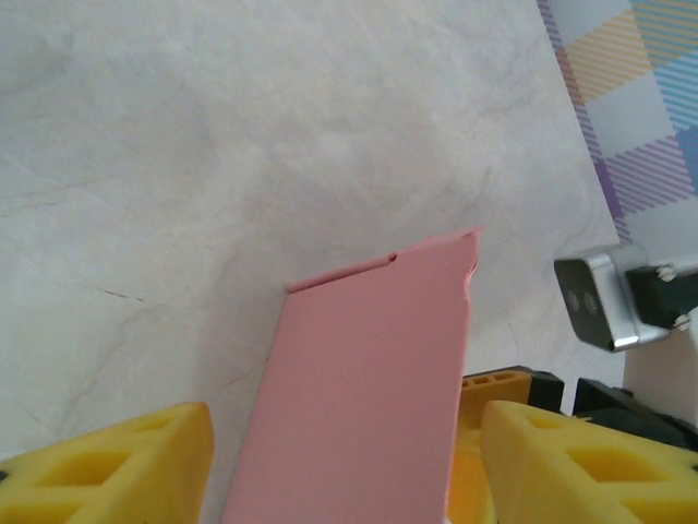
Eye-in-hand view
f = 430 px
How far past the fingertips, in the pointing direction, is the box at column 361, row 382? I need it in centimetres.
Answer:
6.4 cm
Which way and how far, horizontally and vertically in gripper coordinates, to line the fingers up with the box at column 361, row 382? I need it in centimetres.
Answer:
0.7 cm to the right, then 4.5 cm down
